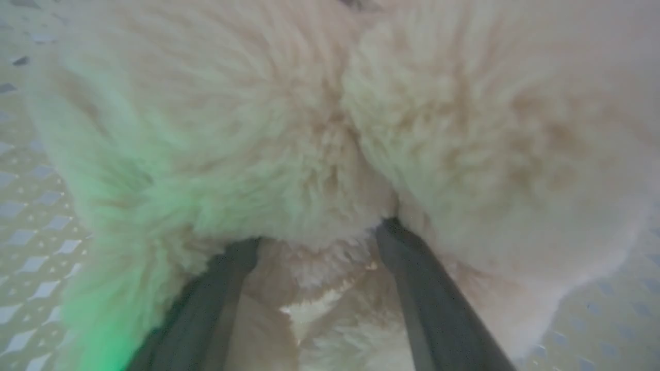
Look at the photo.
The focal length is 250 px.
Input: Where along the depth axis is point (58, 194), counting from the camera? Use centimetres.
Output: 12.3 centimetres.
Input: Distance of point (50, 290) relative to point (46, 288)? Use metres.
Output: 0.002 metres.
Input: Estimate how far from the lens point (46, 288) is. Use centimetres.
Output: 11.3 centimetres.
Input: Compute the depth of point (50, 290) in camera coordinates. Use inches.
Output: 4.5 inches.
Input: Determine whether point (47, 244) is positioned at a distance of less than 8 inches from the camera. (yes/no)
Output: Yes.
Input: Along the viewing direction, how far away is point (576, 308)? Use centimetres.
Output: 19.0 centimetres.
